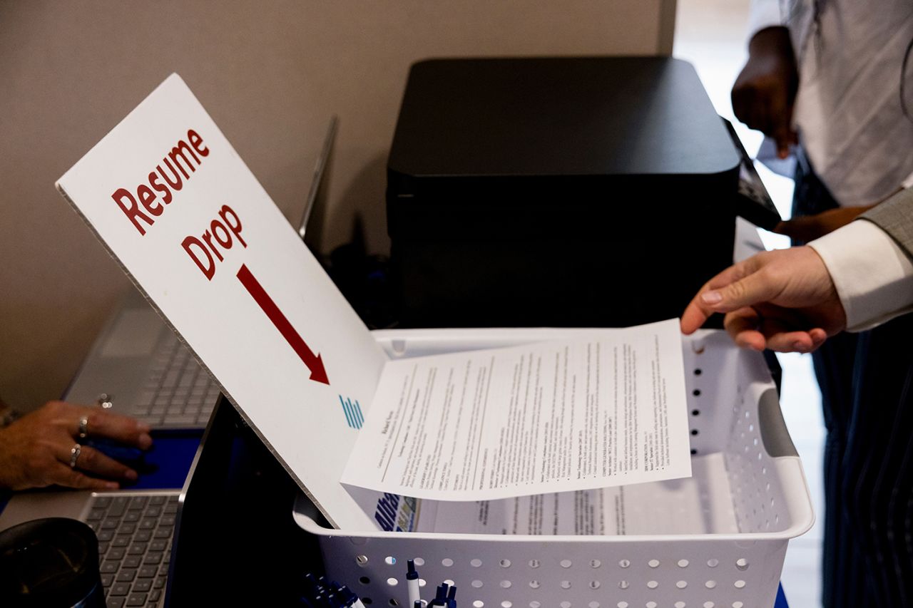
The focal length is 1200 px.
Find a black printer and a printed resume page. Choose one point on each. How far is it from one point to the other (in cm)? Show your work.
Black printer: pixel (556, 191), depth ≈ 112.6 cm
Printed resume page: pixel (528, 418), depth ≈ 104.4 cm
Difference across the image ≈ 20.7 cm
Depth difference = 112.6 - 104.4 = 8.2 cm
Distance = √(difference across the image² + depth difference²) = √(20.7² + 8.2²) = 22.3 cm
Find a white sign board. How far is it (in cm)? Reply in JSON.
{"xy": [233, 286], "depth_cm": 97.1}
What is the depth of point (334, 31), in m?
1.402
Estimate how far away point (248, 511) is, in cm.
106.7
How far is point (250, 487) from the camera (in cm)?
108.0
